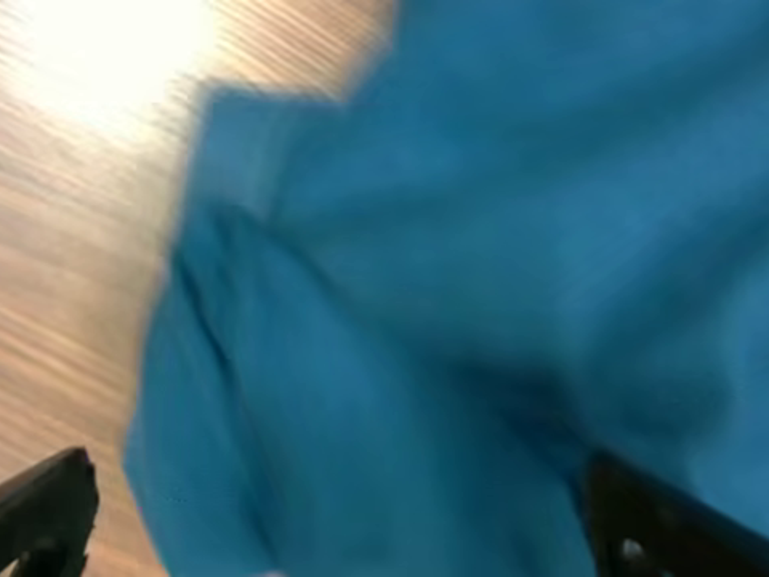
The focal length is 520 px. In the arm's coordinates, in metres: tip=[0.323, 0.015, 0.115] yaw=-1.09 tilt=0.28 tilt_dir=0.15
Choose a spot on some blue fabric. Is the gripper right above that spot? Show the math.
Blue fabric: at (513, 255)
Spot straight below the gripper: (312, 312)
Offset right in the picture ≈ 0.086 m
Offset up in the picture ≈ 0.025 m
Picture right, in the arm's axes = (cos(yaw), sin(yaw)) = (cos(-1.09), sin(-1.09)) = (0.462, -0.887)
Picture up, in the arm's axes = (-sin(yaw), cos(yaw)) = (0.887, 0.462)
Move = offset right × picture right + offset up × picture up = 0.086 × (0.462, -0.887) + 0.025 × (0.887, 0.462) = (0.062, -0.065) m
Target = tip + move = (0.323, 0.015) + (0.062, -0.065) = (0.385, -0.050) m
Length of the move = √(0.062² + (-0.065)²) = 0.090 m
Lined up (within 0.02 m)? 0.090 ≥ 0.02, so no
